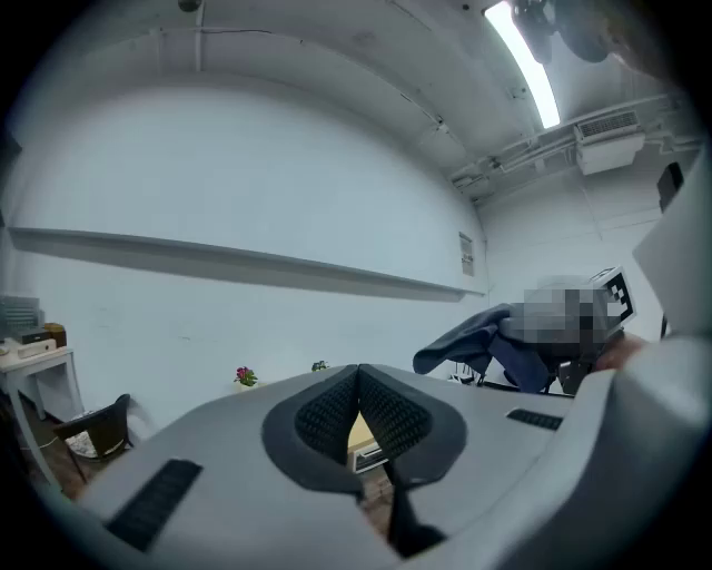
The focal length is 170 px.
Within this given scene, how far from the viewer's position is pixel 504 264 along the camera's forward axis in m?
2.005

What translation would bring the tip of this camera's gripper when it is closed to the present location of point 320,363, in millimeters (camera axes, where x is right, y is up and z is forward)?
(-219, -428, 831)

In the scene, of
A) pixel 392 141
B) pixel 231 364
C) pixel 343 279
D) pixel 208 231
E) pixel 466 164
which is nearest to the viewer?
pixel 208 231

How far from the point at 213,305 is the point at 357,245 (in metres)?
0.972

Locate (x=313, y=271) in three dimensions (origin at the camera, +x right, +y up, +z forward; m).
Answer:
(-0.288, 0.083, 1.104)

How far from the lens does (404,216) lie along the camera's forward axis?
4.635ft

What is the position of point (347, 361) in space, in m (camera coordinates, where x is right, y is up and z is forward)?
(-0.062, -0.572, 1.166)

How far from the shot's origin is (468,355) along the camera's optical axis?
0.702 feet

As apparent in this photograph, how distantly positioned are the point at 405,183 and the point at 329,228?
1047mm

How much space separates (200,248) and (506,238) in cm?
341.0

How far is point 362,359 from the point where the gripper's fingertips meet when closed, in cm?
123.4

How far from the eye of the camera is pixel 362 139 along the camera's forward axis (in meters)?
1.286

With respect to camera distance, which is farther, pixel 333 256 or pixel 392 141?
pixel 392 141

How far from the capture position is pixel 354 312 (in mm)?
1230

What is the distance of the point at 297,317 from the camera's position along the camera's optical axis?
3.363ft

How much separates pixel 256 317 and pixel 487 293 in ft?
9.697

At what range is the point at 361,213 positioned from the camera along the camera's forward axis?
3.841ft

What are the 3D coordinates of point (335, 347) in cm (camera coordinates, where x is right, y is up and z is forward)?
(-14.5, -45.3, 113.0)

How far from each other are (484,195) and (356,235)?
2.754m

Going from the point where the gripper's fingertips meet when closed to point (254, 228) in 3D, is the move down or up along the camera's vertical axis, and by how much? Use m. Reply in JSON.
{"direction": "up", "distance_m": 0.347}

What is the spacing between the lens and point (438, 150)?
169.1 centimetres

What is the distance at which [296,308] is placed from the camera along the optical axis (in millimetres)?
1028

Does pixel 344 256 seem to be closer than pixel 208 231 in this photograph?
No

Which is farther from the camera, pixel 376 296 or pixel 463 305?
pixel 463 305

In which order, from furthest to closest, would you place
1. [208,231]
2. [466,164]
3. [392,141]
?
[466,164]
[392,141]
[208,231]

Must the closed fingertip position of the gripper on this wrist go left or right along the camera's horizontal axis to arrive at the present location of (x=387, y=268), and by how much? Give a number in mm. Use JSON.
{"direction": "right", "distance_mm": 227}

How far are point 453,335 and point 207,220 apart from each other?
1096 millimetres
